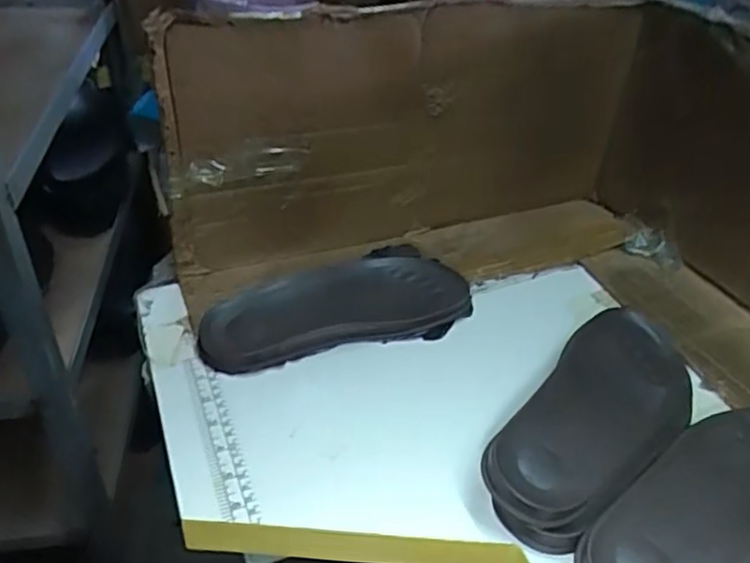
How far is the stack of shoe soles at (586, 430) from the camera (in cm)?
49.9
